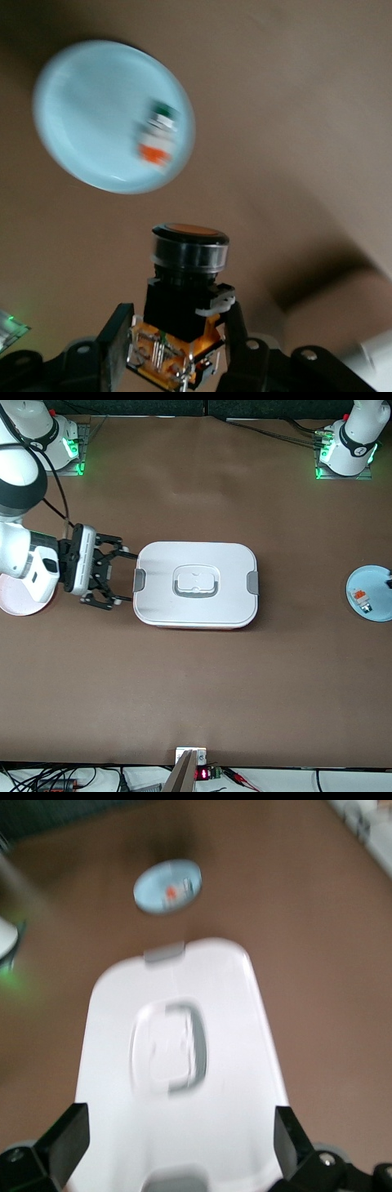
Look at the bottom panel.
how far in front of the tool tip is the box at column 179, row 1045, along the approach 21.4 centimetres
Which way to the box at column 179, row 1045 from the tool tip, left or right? Left
